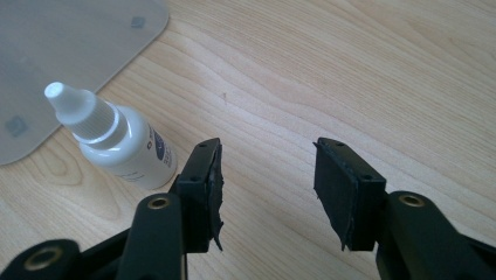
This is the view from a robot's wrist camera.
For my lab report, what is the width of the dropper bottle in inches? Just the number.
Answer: 1.1
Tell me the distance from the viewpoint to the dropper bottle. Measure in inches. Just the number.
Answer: 4.3
